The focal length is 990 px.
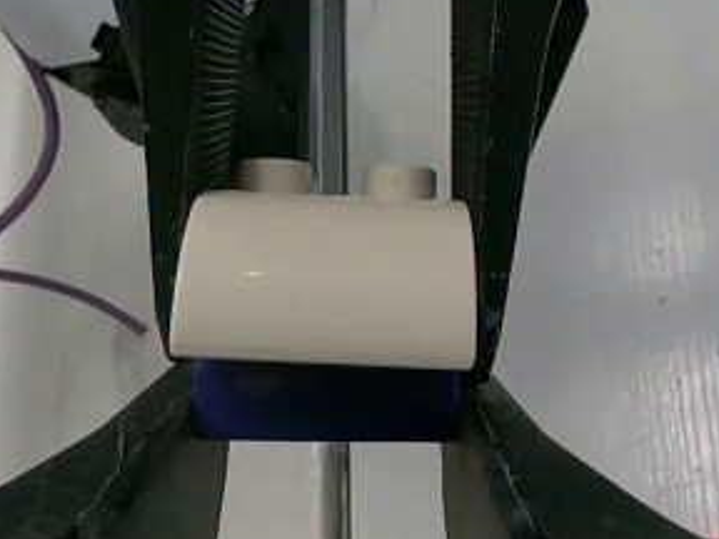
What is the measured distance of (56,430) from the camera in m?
0.635

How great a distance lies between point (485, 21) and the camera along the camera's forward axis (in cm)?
11.5

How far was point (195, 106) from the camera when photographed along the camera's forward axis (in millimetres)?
113

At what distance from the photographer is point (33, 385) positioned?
66.4cm

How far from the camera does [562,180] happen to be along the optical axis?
0.468m

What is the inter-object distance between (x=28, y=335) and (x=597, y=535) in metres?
0.656

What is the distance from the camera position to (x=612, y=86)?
0.469m

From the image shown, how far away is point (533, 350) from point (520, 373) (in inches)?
0.46

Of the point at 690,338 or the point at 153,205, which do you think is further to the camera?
the point at 690,338

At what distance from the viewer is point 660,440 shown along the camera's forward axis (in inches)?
15.74

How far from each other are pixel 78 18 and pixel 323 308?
384 mm

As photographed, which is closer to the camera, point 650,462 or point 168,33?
point 168,33

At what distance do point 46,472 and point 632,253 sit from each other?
372 millimetres

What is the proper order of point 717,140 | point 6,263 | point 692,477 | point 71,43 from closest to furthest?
point 692,477, point 717,140, point 71,43, point 6,263

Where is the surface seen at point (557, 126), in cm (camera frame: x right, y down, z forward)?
(9.7, -7.1, 48.0)

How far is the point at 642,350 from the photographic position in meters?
0.416

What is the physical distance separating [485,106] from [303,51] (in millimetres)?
502

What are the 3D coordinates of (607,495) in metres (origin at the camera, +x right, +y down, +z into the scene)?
(0.023, 0.020, 0.089)

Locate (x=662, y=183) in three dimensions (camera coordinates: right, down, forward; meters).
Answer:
(0.136, -0.039, 0.436)

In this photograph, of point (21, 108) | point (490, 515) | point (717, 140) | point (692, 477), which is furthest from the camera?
point (21, 108)

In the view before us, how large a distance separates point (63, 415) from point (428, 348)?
0.572m

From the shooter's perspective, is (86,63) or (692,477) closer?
(692,477)

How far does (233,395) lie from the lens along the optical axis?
119 mm
